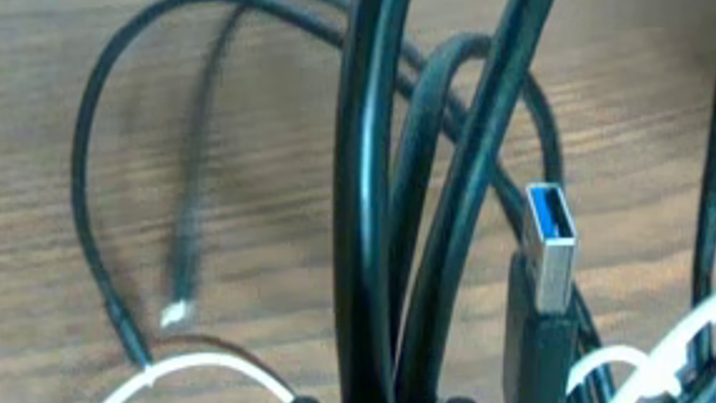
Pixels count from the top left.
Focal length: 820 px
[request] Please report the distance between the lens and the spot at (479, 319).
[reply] roughly 35 centimeters
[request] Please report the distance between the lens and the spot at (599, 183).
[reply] roughly 38 centimeters
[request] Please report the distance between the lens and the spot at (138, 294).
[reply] roughly 32 centimeters
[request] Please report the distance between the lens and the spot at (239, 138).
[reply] roughly 35 centimeters
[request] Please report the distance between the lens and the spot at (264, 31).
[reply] roughly 37 centimeters
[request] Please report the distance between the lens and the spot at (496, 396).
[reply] roughly 34 centimeters
